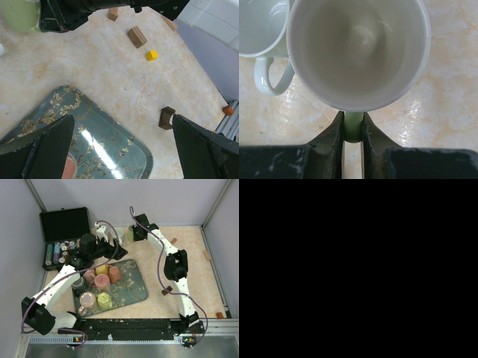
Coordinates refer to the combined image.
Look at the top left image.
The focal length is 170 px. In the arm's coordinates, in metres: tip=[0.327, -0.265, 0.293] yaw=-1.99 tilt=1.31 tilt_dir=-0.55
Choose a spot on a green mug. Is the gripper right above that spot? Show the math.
Green mug: at (20, 13)
Going straight down, the gripper lands at: (68, 150)
Offset right in the image ≈ -0.136 m
Offset up in the image ≈ 0.229 m
Image right, in the arm's axes = (cos(yaw), sin(yaw)) = (cos(-1.99), sin(-1.99)) = (-0.407, -0.913)
Image up, in the arm's axes = (-sin(yaw), cos(yaw)) = (0.913, -0.407)
Move = offset right * image right + offset up * image up = -0.136 * (-0.407, -0.913) + 0.229 * (0.913, -0.407) = (0.264, 0.031) m
New position = tip + move = (0.327, -0.265) + (0.264, 0.031) = (0.591, -0.234) m
Distance to move = sqrt(0.264^2 + 0.031^2) = 0.266 m
Lined up (within 0.02 m)? 0.266 >= 0.02, so no
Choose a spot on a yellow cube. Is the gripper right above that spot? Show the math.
Yellow cube: at (152, 55)
Going straight down, the gripper lands at: (68, 150)
Offset right in the image ≈ 0.220 m
Offset up in the image ≈ 0.302 m
Image right, in the arm's axes = (cos(yaw), sin(yaw)) = (cos(-1.99), sin(-1.99)) = (-0.407, -0.913)
Image up, in the arm's axes = (-sin(yaw), cos(yaw)) = (0.913, -0.407)
Move = offset right * image right + offset up * image up = 0.220 * (-0.407, -0.913) + 0.302 * (0.913, -0.407) = (0.186, -0.324) m
New position = tip + move = (0.327, -0.265) + (0.186, -0.324) = (0.513, -0.589) m
Distance to move = sqrt(0.186^2 + (-0.324)^2) = 0.374 m
Lined up (within 0.02 m)? 0.374 >= 0.02, so no
